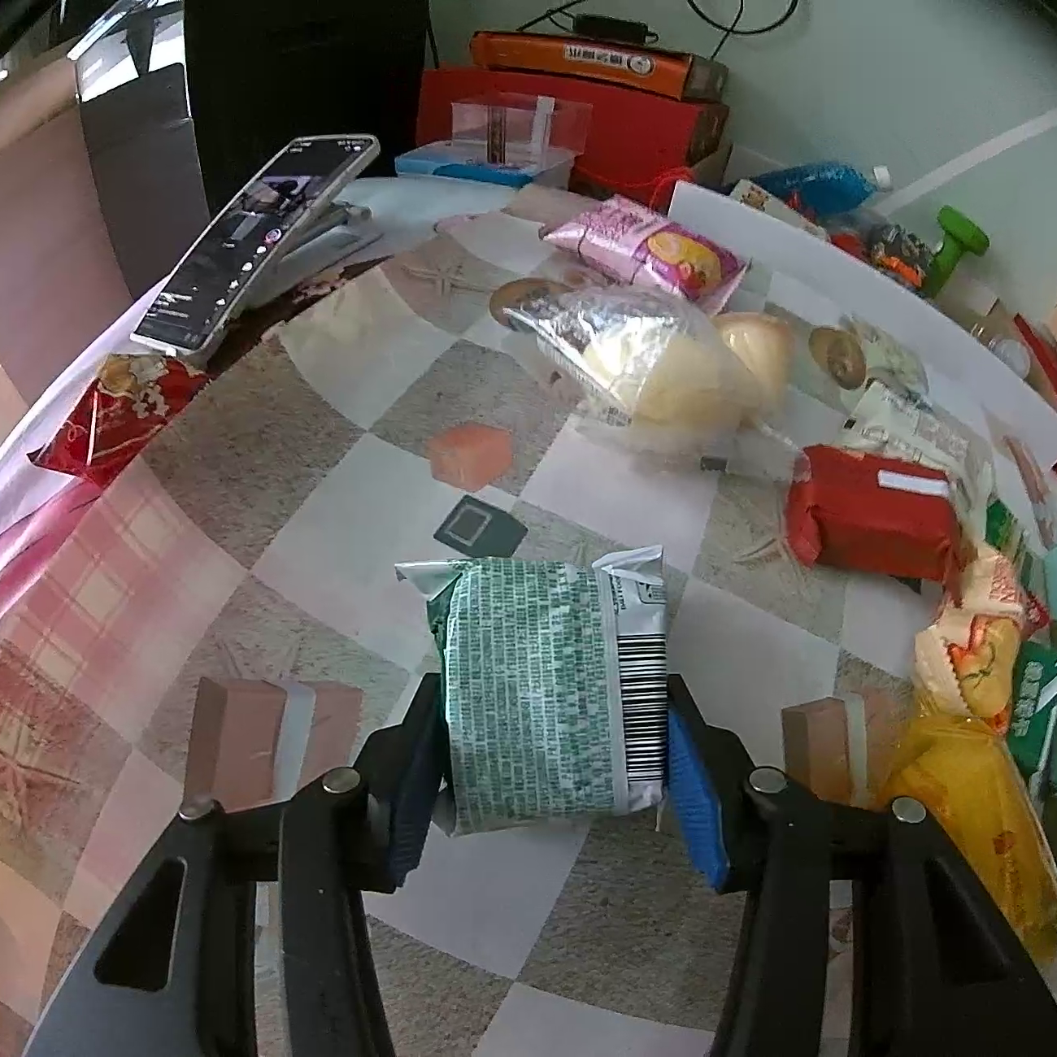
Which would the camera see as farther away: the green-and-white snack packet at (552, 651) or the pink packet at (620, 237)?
the pink packet

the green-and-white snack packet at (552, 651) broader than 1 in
yes

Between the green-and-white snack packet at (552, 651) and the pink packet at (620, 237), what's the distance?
21.7 cm

